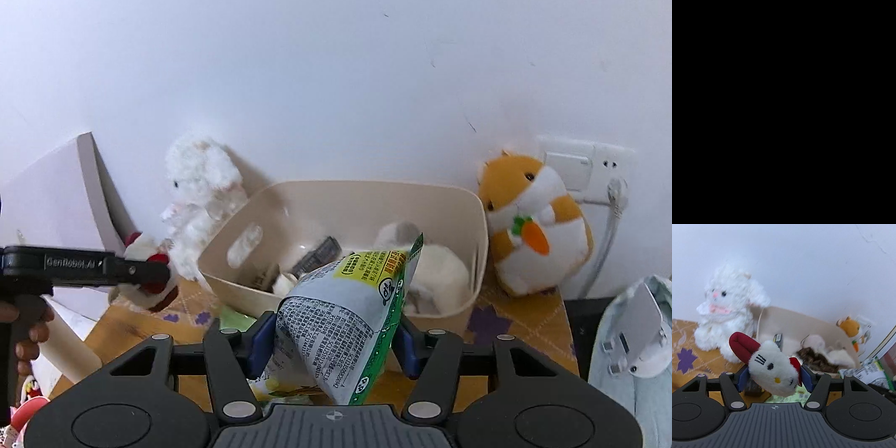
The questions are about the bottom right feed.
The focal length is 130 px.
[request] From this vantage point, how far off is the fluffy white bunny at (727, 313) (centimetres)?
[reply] I'd say 24.5 centimetres.
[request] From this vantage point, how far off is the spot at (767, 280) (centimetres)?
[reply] I'd say 30.9 centimetres.
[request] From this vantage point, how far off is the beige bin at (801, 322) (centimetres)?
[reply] I'd say 39.9 centimetres.
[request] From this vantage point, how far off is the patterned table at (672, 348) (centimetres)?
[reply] I'd say 26.3 centimetres.
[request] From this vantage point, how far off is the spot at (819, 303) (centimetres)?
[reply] I'd say 39.6 centimetres.
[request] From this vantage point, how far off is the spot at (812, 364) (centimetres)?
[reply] I'd say 30.1 centimetres.
